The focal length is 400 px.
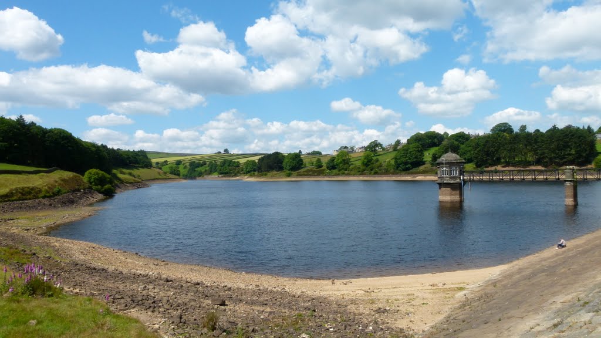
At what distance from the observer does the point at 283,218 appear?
60.2 m

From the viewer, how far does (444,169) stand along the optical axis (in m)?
68.6

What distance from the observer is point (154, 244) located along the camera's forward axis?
136 feet

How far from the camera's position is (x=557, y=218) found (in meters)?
50.6

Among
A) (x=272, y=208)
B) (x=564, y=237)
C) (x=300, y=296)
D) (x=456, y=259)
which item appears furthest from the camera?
(x=272, y=208)

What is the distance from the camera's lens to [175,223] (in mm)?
57438

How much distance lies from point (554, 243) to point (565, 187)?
3184 cm

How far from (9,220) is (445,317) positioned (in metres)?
56.9

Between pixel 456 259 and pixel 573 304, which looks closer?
pixel 573 304

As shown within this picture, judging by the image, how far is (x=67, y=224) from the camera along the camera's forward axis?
53.7m

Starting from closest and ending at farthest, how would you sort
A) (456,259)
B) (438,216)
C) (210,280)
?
(210,280) → (456,259) → (438,216)

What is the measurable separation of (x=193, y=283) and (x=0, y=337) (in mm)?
12088

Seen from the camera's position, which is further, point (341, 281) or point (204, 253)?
point (204, 253)

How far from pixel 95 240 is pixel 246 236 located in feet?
52.5

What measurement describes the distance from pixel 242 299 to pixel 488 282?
44.3 ft

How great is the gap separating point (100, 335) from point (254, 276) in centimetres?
1641

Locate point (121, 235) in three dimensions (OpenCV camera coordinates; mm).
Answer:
(-20959, 7787, 46531)

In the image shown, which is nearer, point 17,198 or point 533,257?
point 533,257

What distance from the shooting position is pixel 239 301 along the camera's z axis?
18.6 metres

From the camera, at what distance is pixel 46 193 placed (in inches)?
2997

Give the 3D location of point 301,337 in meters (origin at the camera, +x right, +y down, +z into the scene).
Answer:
(0.03, 5.88, 13.91)

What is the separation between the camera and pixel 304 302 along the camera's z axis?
19078 millimetres

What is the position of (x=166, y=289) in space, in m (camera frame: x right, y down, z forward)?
(-6.79, 6.11, 20.16)
